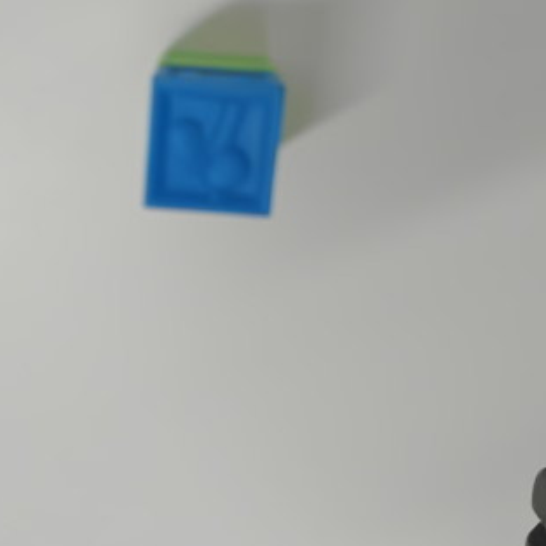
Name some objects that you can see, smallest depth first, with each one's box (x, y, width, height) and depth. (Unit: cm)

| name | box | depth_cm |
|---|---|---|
| blue block | [147, 66, 137, 149] | 35.8 |
| green block | [160, 51, 114, 22] | 44.4 |

